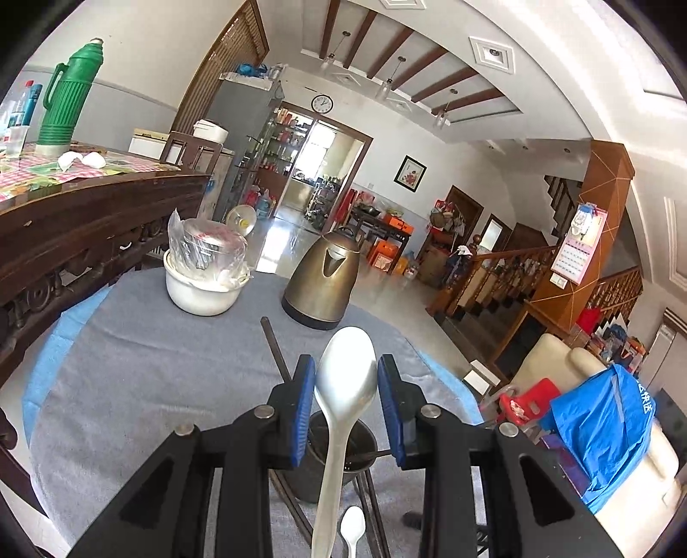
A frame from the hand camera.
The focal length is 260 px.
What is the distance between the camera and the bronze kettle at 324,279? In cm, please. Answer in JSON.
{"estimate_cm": 57.2}
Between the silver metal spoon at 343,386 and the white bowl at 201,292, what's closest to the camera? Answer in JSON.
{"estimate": "silver metal spoon"}
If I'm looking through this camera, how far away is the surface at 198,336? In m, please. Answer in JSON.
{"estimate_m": 0.404}
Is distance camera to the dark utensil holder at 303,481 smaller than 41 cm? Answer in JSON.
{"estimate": true}
